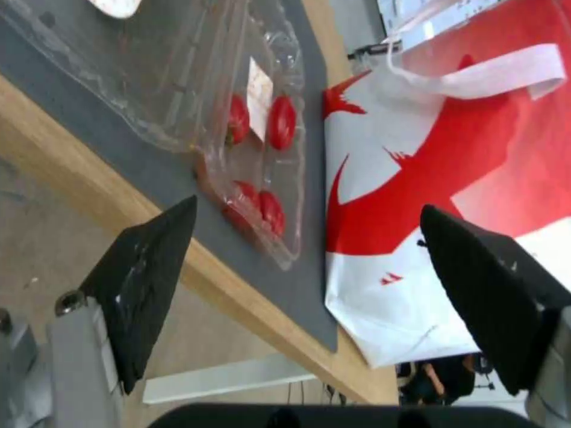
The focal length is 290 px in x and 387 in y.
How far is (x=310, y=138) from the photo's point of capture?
38.7 centimetres

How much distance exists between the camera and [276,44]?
30.0 cm

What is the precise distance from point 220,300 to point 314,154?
0.761 ft

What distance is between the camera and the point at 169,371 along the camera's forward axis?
1049 mm

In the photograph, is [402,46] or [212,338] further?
[212,338]

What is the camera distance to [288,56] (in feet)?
0.98

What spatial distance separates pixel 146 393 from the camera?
3.039 feet

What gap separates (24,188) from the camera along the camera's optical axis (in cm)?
76.5

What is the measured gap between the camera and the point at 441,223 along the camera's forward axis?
110 millimetres

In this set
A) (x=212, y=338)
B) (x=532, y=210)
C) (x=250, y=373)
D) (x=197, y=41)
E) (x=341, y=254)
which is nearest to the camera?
(x=197, y=41)

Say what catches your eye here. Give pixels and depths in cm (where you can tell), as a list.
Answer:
- tray (256, 117)
- bag (448, 147): 27.8 cm

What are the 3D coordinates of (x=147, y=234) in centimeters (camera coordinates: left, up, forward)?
(4.3, -0.5, 9.2)

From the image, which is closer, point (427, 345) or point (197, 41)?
point (197, 41)

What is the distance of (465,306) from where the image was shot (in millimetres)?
99

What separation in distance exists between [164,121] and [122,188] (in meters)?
0.04

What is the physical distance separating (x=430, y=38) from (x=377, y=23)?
3.66 metres

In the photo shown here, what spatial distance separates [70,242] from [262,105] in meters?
0.86

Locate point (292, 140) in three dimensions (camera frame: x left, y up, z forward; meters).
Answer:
(-0.006, 0.047, 0.252)
